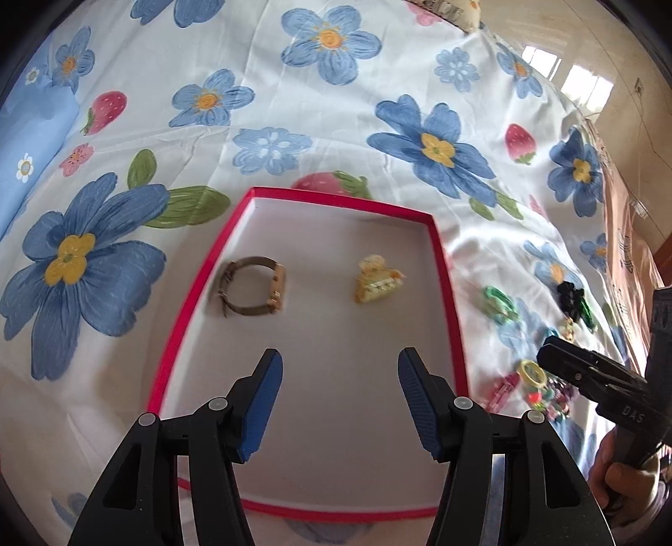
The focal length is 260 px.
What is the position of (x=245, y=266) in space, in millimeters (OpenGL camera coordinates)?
(-87, 20, -226)

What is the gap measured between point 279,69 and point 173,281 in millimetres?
375

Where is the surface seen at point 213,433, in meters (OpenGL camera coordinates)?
(-0.036, -0.041, -0.059)

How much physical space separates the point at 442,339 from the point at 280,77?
0.453 m

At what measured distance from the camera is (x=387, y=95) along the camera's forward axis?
375 mm

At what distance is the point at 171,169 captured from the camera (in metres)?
0.266

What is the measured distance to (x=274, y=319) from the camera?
202 mm

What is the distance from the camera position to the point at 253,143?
30.9 cm

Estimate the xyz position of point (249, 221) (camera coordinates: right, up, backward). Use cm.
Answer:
(-9.9, 7.2, -26.3)

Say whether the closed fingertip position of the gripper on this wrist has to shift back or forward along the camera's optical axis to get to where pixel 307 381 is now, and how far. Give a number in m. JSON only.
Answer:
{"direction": "forward", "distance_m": 0.047}

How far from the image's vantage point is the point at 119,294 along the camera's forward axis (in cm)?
17.4

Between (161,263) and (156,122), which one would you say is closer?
(161,263)

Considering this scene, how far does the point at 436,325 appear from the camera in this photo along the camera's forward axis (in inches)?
8.60

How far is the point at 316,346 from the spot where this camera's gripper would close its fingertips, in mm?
68

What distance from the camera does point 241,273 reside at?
0.736 feet

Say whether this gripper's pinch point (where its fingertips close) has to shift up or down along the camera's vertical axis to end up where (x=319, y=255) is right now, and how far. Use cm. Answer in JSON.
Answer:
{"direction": "up", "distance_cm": 6.7}

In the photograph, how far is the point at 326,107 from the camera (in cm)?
37.0

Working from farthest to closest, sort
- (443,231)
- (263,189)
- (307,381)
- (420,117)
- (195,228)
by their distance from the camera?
(420,117) > (443,231) > (263,189) > (195,228) > (307,381)

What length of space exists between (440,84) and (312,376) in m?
0.559

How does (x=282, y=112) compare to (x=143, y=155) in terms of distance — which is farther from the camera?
(x=282, y=112)

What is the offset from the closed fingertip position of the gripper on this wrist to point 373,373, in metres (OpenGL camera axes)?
(0.025, -0.030, -0.059)

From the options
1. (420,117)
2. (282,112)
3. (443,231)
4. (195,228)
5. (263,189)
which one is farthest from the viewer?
(420,117)

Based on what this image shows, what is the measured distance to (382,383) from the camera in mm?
185

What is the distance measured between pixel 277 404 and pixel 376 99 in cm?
48.8

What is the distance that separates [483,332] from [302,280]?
7.31 inches

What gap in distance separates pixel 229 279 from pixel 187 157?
0.712 ft

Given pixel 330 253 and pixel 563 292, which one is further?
pixel 563 292
